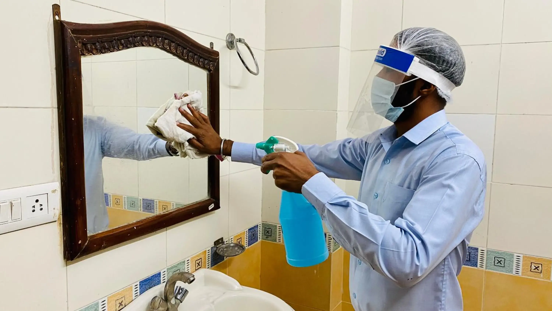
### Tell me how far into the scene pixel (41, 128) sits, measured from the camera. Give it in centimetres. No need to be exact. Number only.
94

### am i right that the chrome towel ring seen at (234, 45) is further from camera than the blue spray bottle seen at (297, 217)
yes

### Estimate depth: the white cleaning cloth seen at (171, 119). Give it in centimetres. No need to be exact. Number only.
113

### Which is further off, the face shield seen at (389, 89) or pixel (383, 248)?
face shield seen at (389, 89)

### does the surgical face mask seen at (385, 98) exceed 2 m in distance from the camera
no

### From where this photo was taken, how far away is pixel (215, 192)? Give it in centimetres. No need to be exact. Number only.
139

